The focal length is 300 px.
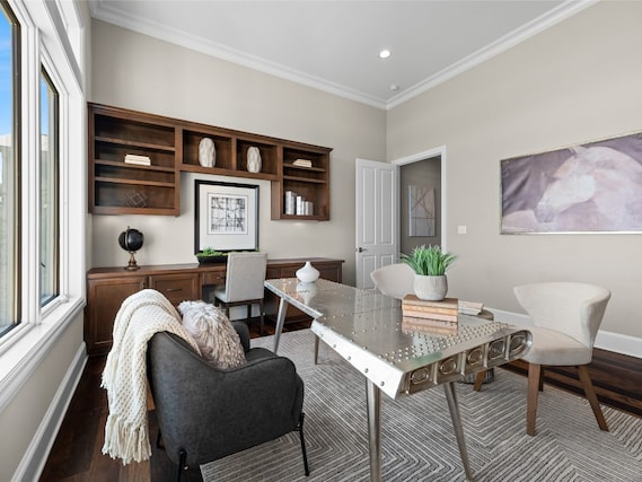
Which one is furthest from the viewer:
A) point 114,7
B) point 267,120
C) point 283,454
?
point 267,120

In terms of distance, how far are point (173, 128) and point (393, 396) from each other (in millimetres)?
3517

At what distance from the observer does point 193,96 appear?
3.53 m

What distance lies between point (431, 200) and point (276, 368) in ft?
18.8

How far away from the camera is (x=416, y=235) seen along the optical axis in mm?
5976

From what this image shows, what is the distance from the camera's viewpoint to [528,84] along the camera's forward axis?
347cm

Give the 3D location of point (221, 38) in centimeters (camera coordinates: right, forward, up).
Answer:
(-118, 347, 238)

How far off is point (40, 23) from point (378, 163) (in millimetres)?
4086

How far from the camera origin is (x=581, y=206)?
10.0 feet

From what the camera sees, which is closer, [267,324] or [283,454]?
[283,454]

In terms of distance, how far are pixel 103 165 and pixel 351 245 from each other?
3.44 meters

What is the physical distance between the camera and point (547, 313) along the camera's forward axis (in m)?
2.09

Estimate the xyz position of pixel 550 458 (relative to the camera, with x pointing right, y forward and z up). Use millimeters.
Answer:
(1112, 1517, -1063)

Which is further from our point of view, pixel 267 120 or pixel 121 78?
pixel 267 120

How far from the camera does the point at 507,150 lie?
3658 millimetres

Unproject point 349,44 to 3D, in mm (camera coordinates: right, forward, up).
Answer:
(328, 3609, 2356)

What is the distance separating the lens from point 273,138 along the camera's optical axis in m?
3.88

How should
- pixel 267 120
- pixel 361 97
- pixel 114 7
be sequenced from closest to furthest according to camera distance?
pixel 114 7 < pixel 267 120 < pixel 361 97

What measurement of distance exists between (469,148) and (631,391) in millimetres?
2930

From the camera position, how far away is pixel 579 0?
9.96 ft

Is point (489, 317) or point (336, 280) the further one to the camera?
point (336, 280)

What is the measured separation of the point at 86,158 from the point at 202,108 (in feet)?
4.87

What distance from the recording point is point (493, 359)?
3.90ft
